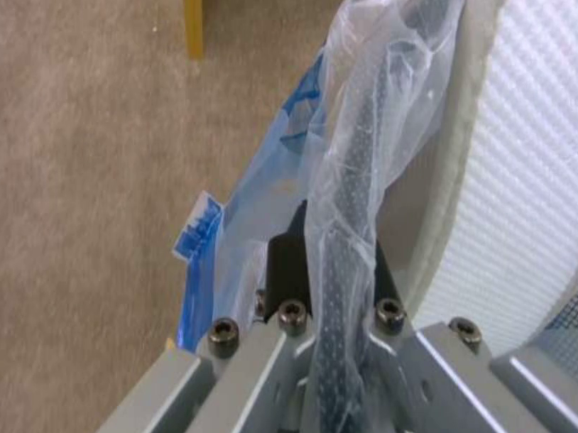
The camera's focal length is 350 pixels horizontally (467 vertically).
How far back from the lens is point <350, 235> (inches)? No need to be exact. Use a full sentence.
The distance between the lens and point <350, 235> is 4 inches.

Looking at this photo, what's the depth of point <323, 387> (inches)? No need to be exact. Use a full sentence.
Along the camera's viewing axis, point <323, 387> is 4 inches out.

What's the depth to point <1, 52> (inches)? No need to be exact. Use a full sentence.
The camera sees point <1, 52> at a depth of 21 inches.

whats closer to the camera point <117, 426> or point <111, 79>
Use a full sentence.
Measured from the camera, the closer of point <117, 426> and point <111, 79> is point <117, 426>.

